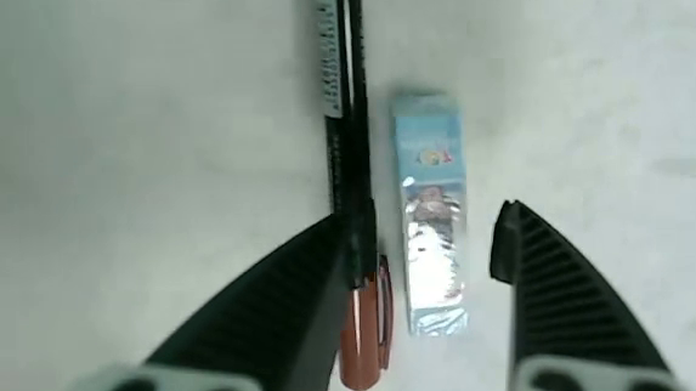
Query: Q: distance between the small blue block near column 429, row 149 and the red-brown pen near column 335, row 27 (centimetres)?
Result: around 3.9 cm
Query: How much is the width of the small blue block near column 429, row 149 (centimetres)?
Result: around 1.7 cm
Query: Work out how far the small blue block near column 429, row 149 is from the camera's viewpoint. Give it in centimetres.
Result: around 14.1 cm
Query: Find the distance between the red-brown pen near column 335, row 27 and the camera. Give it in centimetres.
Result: around 13.1 cm
